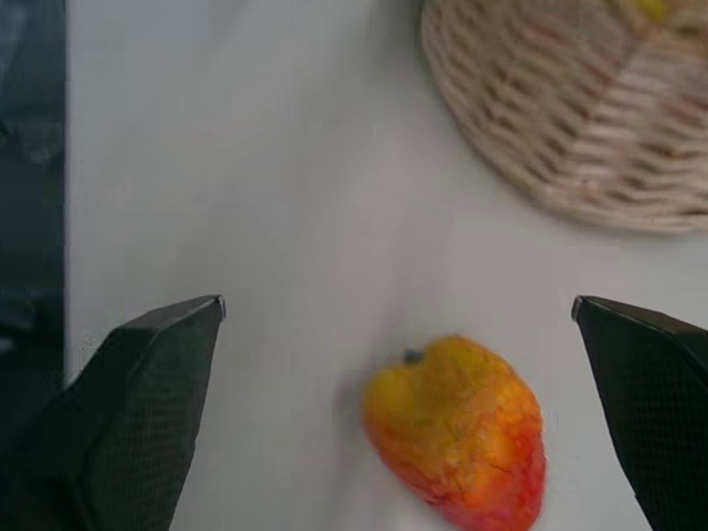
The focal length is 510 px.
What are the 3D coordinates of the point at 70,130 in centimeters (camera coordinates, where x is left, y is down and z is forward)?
(12.1, -5.8, 21.9)

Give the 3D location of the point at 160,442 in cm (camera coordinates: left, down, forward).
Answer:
(2.7, 2.4, 7.0)

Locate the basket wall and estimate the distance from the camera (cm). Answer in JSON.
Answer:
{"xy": [605, 139], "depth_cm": 18.3}

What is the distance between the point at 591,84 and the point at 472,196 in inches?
2.71

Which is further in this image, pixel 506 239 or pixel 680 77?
pixel 506 239

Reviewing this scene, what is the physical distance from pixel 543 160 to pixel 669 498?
0.511 feet

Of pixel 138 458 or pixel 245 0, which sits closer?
pixel 138 458

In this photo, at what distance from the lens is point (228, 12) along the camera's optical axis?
0.25 meters

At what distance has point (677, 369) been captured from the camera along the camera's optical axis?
6.9cm

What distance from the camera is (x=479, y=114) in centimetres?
21.5

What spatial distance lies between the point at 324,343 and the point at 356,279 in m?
0.03

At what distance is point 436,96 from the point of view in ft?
0.80

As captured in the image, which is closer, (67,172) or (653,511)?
(653,511)

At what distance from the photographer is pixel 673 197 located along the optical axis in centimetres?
19.4

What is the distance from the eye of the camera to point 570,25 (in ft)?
0.52

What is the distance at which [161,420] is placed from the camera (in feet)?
0.23

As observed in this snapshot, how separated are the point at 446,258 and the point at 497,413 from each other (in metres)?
0.08

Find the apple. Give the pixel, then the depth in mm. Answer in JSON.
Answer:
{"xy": [457, 436], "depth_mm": 138}

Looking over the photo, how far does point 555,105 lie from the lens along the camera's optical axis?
183mm
